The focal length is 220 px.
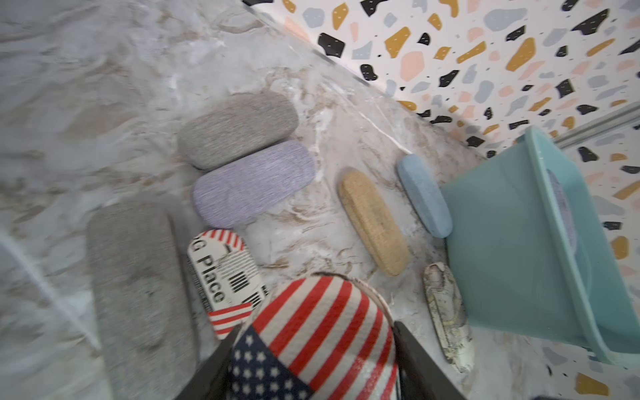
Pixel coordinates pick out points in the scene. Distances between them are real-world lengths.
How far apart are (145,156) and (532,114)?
0.792 metres

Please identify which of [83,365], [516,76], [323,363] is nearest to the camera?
[323,363]

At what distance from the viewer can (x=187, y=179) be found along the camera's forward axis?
9.86 inches

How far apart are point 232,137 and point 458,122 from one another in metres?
0.596

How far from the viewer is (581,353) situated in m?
0.517

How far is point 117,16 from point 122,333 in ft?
1.059

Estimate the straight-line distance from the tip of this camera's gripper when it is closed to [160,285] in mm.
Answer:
157

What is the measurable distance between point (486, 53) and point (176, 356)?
0.647 meters

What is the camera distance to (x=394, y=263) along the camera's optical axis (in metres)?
0.328

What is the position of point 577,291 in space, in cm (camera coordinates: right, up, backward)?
(30.8, -9.1, -26.3)

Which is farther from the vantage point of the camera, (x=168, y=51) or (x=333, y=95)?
(x=333, y=95)

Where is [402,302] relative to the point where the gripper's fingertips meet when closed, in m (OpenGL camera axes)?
(0.135, -0.088, -0.259)

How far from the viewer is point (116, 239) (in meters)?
0.180

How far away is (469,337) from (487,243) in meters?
0.144

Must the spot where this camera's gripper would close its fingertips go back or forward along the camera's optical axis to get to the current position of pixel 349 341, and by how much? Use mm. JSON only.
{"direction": "back", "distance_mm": 29}

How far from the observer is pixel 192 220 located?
0.790 feet

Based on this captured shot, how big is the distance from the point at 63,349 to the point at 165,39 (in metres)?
0.319

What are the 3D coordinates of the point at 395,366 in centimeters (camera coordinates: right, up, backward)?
(2.6, -4.8, -7.2)

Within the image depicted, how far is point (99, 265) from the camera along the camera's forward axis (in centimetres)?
17.1

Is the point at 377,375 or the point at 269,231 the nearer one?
the point at 377,375

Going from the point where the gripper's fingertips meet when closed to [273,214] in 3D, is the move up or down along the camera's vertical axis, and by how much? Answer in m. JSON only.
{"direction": "up", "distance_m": 0.043}

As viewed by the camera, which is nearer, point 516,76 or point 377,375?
point 377,375

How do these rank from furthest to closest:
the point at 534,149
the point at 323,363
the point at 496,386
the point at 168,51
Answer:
the point at 496,386
the point at 534,149
the point at 168,51
the point at 323,363

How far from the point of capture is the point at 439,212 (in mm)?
410

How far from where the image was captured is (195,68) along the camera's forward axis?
29.1 cm

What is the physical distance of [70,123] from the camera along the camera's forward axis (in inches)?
8.42

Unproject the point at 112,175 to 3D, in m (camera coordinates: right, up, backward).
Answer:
(-0.199, 0.031, -0.218)
